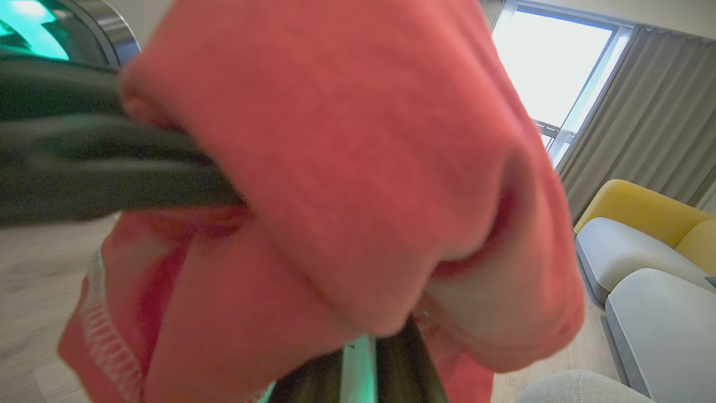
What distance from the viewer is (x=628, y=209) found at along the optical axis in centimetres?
211.4

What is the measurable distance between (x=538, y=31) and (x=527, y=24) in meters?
0.156

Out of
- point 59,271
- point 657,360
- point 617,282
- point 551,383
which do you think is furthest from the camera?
point 617,282

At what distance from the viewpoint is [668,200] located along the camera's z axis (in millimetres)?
1961

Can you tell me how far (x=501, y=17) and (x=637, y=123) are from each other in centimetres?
178.9

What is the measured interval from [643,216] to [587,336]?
1597 mm

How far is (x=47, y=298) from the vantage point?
599mm

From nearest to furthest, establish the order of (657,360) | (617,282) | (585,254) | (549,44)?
(657,360) < (617,282) < (585,254) < (549,44)

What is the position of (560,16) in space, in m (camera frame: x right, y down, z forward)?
(2.182, -1.977, 2.867)

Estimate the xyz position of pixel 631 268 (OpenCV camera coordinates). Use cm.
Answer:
(136.6, 33.3, 133.0)

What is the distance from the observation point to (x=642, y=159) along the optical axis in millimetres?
2655

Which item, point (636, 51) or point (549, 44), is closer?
point (636, 51)

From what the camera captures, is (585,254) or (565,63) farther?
(565,63)

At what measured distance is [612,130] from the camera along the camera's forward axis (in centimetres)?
274.3

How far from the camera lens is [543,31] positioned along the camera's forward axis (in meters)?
2.979

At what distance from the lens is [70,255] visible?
72.7 cm

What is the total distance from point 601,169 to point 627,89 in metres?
0.816

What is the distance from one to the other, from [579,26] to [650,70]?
82.0 cm

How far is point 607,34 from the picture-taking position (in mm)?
2713

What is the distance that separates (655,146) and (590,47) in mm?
1191

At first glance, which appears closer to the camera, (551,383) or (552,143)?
(551,383)

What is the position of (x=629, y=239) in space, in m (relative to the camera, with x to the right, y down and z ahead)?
(1.572, 0.219, 1.552)

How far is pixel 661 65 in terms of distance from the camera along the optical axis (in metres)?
2.471
